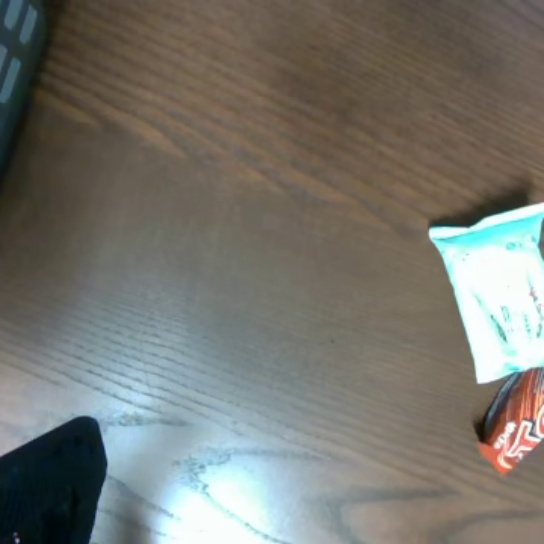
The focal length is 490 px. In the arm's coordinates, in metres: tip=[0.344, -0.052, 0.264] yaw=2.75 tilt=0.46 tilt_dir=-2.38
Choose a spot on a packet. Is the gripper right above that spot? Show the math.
Packet: pixel (520, 333)
Spot straight below the gripper: (259, 303)
Offset right in the picture: about 0.197 m
Offset up in the picture: about -0.023 m
Picture right, in the arm's axes = (cos(yaw), sin(yaw)) = (cos(2.75), sin(2.75)) = (-0.924, 0.382)
Picture up, in the arm's axes = (-sin(yaw), cos(yaw)) = (-0.382, -0.924)
Move = offset right * picture right + offset up * picture up = 0.197 * (-0.924, 0.382) + (-0.023) * (-0.382, -0.924) = (-0.173, 0.097) m
Goal = tip + move = (0.344, -0.052) + (-0.173, 0.097) = (0.171, 0.045) m
Length of the move = sqrt((-0.173)^2 + 0.097^2) = 0.198 m
Lined up (within 0.02 m)? 0.198 >= 0.02, so no
